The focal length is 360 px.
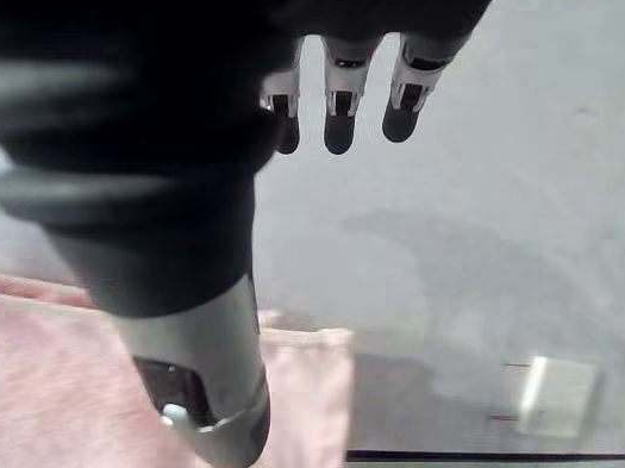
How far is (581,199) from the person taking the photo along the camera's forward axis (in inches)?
14.61

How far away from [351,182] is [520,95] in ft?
0.624

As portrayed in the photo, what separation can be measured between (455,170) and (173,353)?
1.004 feet

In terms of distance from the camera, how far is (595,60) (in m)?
0.367

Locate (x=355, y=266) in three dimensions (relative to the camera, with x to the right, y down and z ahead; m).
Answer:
(0.034, 0.026, 0.292)

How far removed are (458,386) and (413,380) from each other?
0.050 meters

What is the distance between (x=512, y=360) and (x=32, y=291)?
15.76 inches

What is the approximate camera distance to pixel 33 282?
0.703 ft

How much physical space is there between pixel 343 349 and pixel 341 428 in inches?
2.25

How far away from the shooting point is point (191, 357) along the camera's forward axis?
2.49 inches

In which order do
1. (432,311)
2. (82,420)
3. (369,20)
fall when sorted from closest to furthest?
(369,20) < (82,420) < (432,311)

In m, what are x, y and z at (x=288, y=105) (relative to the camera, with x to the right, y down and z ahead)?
(-0.011, -0.056, 0.157)

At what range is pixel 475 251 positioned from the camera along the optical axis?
331mm

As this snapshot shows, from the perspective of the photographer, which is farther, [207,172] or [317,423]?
[317,423]

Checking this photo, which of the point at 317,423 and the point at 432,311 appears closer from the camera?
the point at 317,423

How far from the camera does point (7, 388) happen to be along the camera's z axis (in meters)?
0.194

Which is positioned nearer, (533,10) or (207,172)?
(207,172)

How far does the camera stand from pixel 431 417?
0.327 m

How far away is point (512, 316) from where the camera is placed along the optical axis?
350 mm

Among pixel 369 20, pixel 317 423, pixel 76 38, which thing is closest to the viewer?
pixel 76 38

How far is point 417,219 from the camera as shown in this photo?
1.013 feet

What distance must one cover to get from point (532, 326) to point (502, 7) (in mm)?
299

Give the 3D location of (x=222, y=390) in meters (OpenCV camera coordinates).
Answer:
(-0.018, 0.030, 0.069)
